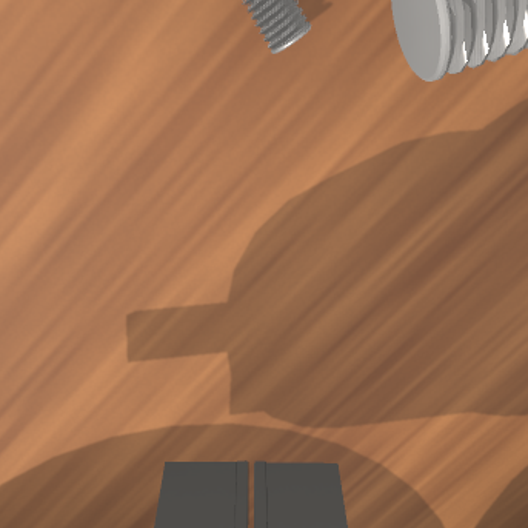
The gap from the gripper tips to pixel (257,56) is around 8.0 cm.
